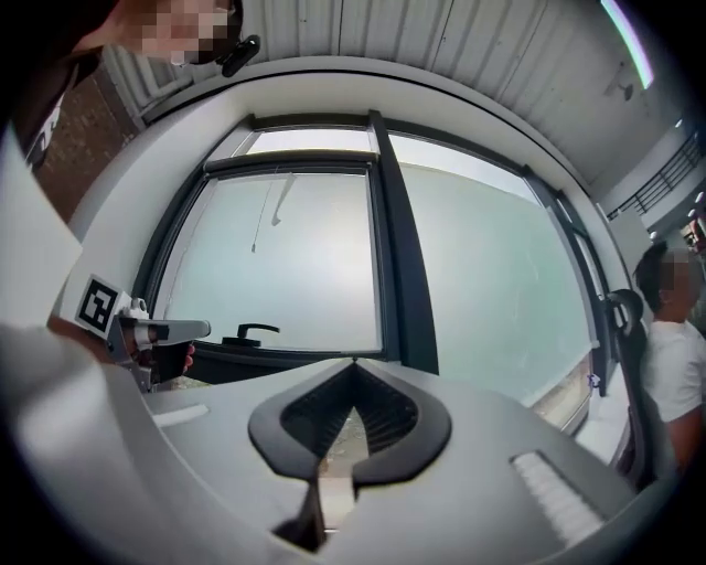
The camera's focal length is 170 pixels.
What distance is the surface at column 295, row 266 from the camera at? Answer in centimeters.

Approximately 51.2 centimeters

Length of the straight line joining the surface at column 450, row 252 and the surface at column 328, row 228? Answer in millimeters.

Approximately 466 millimeters

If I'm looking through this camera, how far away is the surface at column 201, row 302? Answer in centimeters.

Approximately 42.4 centimeters

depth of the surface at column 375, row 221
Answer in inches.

Approximately 21.0 inches

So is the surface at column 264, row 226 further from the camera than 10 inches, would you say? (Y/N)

Y

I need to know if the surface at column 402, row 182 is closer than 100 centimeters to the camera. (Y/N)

Y

